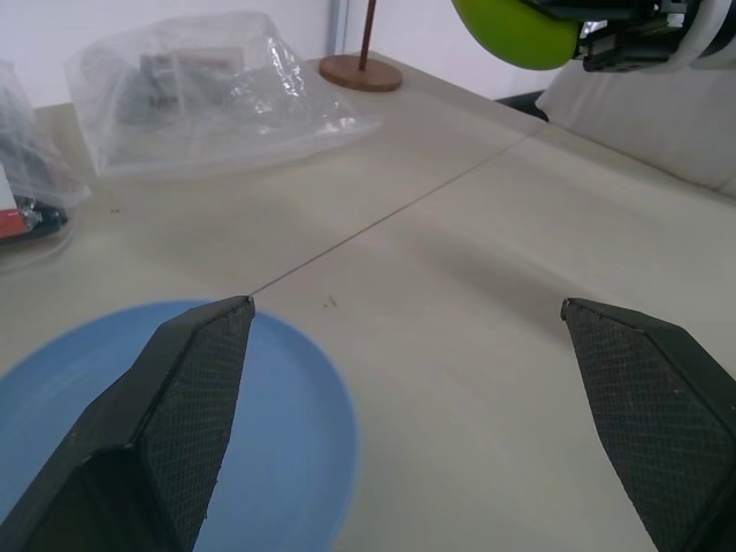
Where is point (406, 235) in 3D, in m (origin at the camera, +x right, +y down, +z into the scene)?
(0.036, -0.041, 0.433)

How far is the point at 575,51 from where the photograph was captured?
0.238 metres

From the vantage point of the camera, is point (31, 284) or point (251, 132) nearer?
point (31, 284)

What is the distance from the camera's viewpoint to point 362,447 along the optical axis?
0.845 ft

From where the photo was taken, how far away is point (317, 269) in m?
0.377

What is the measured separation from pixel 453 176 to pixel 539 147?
0.652 feet

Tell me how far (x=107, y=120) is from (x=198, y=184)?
0.108m

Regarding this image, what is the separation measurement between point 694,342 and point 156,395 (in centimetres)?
8.3

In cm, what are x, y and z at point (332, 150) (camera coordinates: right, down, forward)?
(-4.3, -15.5, 54.8)

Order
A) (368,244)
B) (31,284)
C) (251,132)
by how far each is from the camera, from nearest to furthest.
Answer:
(31,284)
(368,244)
(251,132)

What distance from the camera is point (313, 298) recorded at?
34.9cm

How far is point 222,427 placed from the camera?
0.081 m

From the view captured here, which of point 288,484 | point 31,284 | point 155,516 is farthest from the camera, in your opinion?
point 31,284

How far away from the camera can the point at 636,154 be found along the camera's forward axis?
2.254ft

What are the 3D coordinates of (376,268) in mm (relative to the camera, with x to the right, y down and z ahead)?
(7, -8, 389)

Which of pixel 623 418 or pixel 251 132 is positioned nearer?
pixel 623 418

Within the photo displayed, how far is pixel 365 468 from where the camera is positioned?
248 mm

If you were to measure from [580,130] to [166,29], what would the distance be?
24.40 inches

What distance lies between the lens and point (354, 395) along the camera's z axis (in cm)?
28.4

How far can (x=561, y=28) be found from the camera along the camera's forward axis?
223 mm

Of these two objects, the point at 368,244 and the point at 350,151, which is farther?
the point at 350,151

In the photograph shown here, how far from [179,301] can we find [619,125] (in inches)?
26.92

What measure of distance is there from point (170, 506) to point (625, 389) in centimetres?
7.6
